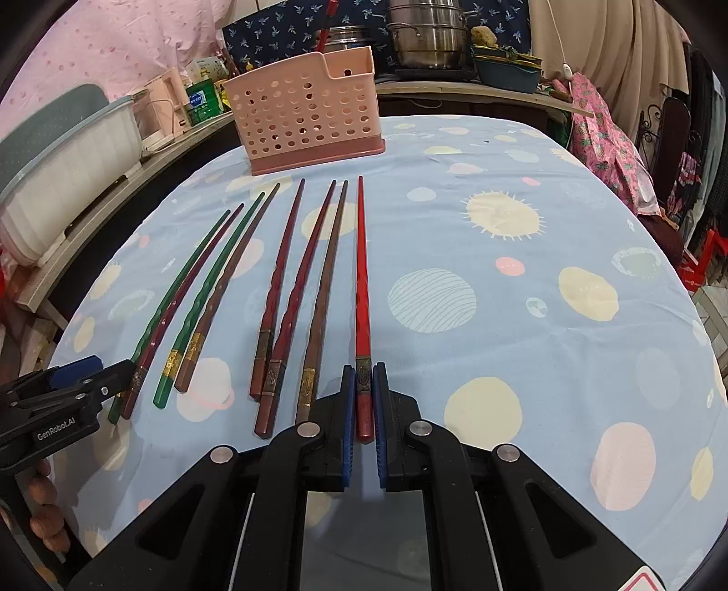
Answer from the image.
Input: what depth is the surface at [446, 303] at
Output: 15.1 centimetres.
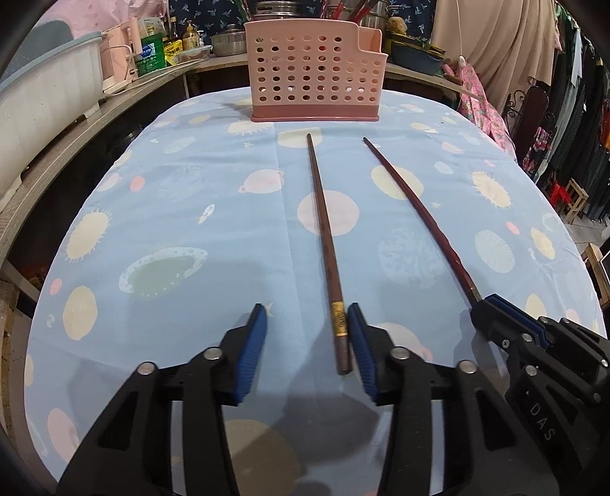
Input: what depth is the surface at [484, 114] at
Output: 69.3 centimetres.
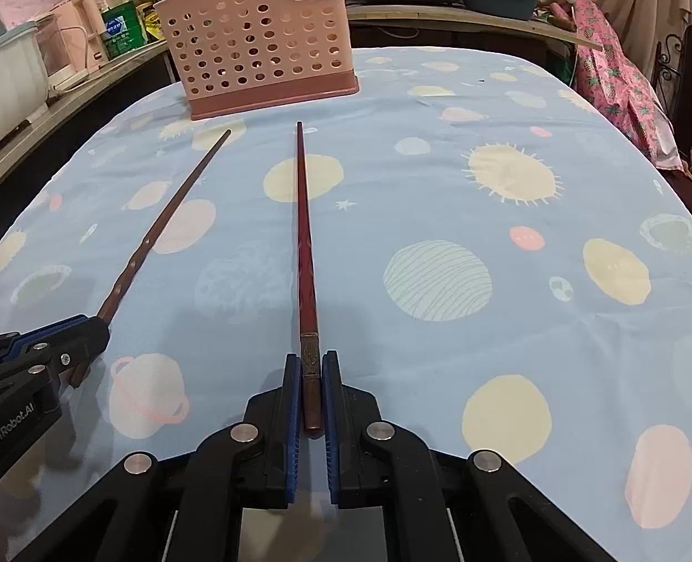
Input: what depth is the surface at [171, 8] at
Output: 22.2 centimetres.
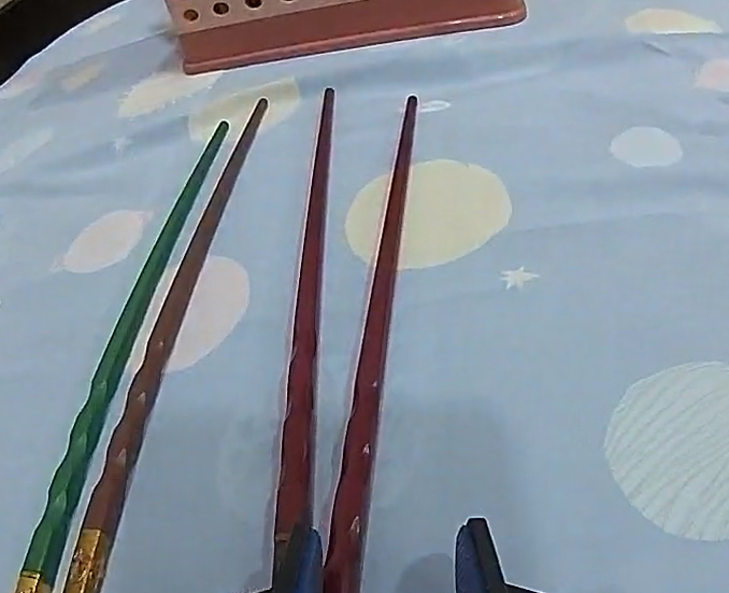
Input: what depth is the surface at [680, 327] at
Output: 15.6 centimetres.
